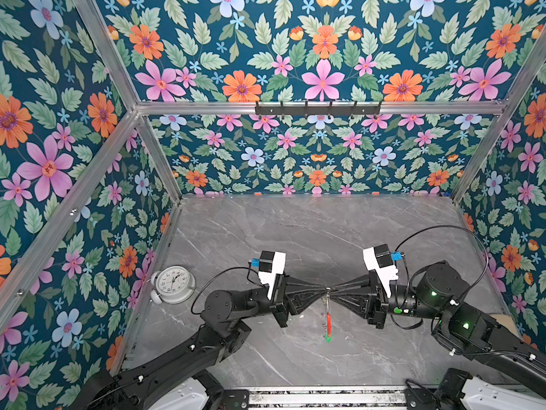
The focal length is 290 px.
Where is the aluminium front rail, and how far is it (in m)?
(365, 406), 0.763 m
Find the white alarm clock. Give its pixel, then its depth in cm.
(170, 285), 92.7 cm
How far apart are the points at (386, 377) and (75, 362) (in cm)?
80.5
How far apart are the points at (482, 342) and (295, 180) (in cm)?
88.0
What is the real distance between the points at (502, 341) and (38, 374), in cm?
92.0
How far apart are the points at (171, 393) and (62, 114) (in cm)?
67.7
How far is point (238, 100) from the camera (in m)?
0.943
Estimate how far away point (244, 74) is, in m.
0.878
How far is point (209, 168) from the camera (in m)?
1.163
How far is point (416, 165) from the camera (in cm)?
116.2
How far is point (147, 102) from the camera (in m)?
0.944
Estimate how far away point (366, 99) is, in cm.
94.5
